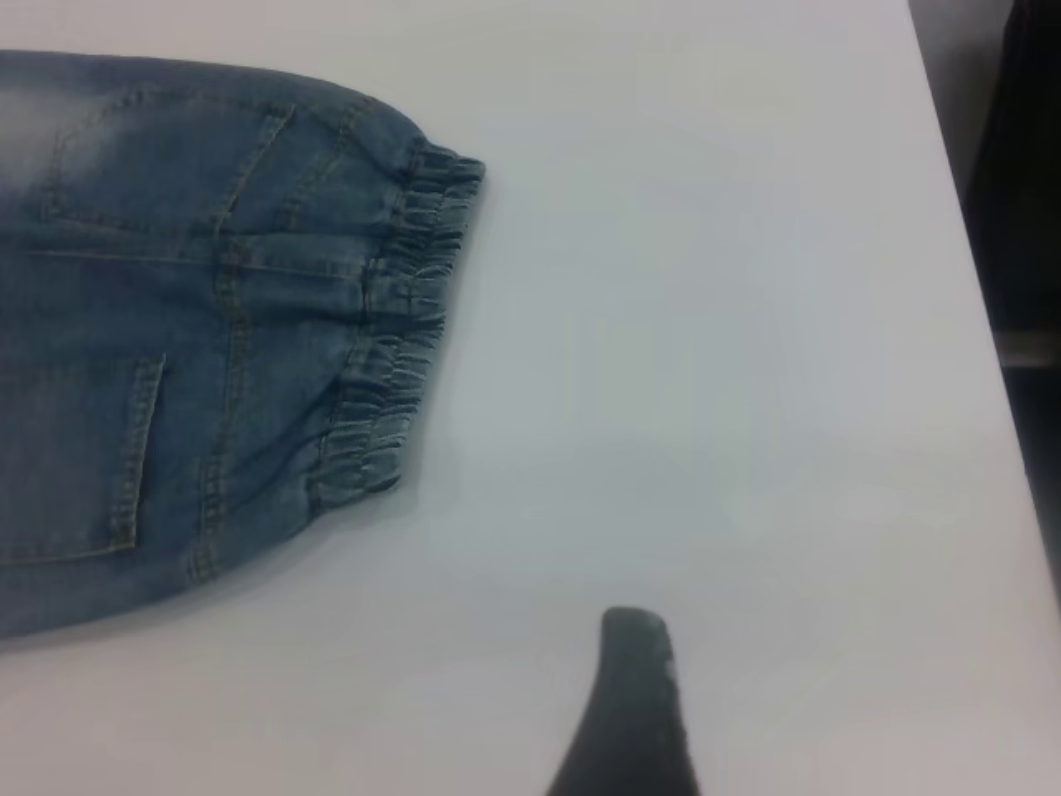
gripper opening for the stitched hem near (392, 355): 0.040 metres
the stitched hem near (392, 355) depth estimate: 0.493 metres
